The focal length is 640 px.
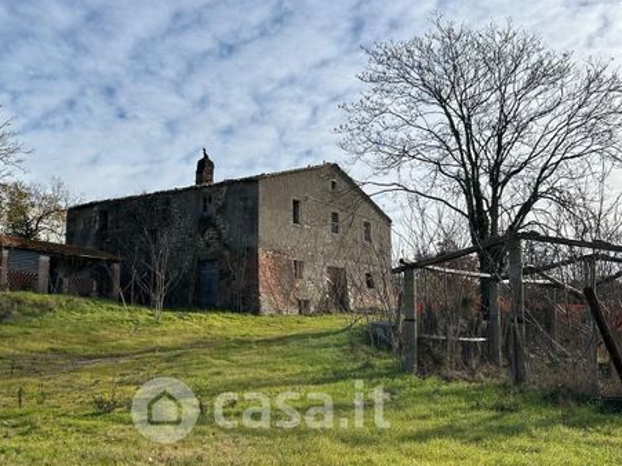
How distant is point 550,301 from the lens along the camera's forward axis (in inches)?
455

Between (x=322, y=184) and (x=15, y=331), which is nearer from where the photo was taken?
(x=15, y=331)

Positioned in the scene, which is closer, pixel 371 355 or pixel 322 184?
pixel 371 355

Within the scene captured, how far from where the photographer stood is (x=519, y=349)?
378 inches

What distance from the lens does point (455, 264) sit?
46.2ft

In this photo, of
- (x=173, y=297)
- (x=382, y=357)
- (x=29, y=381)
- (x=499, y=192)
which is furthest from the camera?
(x=173, y=297)

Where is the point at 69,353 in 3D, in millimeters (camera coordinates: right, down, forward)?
(-5788, 2900, 15025)

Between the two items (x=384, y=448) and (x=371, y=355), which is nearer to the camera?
(x=384, y=448)

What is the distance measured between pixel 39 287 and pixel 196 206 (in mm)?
7913

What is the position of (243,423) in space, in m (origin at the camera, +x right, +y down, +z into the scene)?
(-0.77, 2.17, 7.23)

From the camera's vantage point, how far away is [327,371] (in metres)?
11.2

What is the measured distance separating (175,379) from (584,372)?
6.05m

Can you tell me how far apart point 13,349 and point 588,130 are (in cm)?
1517

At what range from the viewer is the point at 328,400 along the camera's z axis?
28.1 feet

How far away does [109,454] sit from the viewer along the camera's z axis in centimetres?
581

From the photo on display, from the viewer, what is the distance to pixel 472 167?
56.5 feet

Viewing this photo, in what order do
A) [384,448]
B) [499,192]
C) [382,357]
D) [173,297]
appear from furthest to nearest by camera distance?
[173,297] > [499,192] > [382,357] > [384,448]

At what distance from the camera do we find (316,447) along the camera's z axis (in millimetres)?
6171

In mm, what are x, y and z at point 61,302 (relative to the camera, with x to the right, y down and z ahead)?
(-8603, 2406, 21587)

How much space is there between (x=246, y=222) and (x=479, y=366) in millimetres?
17904

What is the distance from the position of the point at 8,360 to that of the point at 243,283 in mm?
14368

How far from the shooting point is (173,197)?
30.1 metres

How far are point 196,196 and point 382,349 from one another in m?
17.5
